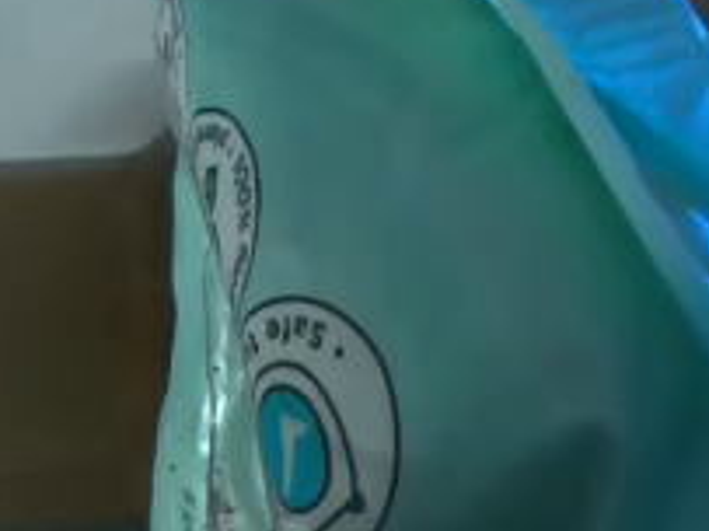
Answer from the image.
How far is the spot at (410, 469) from me, looking through this camera? Tell me briefly.
=> Somewhere near 75 mm.
Camera distance of the spot at (585, 267)? Tell me briefly.
=> Maybe 73 mm.
More than 100 mm between the camera and the spot at (305, 218)?
=> no
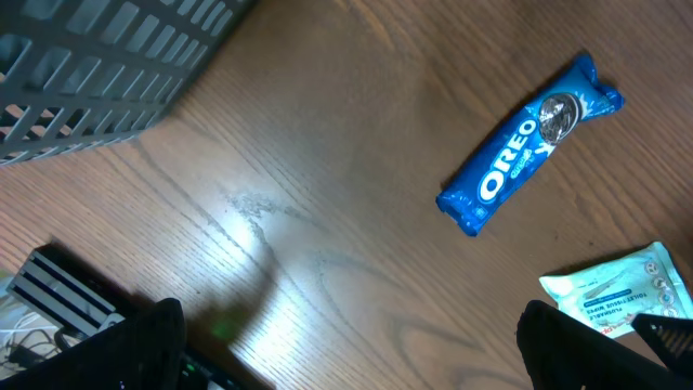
How far is the spot at (392, 249) from me, looking through this camera? Tell me briefly.
=> Somewhere near 378 mm.
Camera distance of the spot at (232, 40)? Tell me briefly.
=> Maybe 345 mm.
More than 630 mm between the camera and the spot at (397, 177)?
=> no
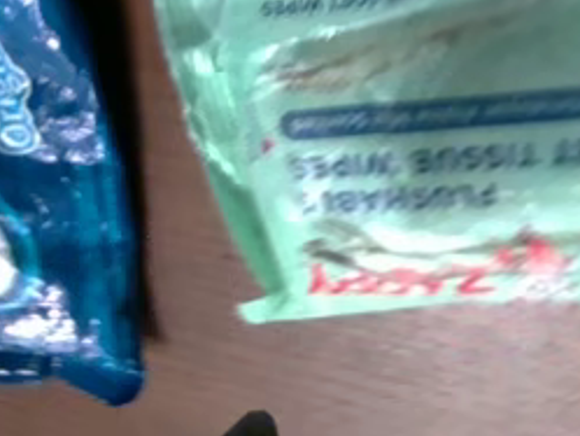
How far is the spot at (350, 19) from me, looking through this camera? Tell me briefly.
=> Somewhere near 114 mm.
Camera distance of the spot at (245, 159)? Tell me briefly.
=> Maybe 131 mm.
More than 50 mm between the camera and the spot at (453, 190)?
=> yes
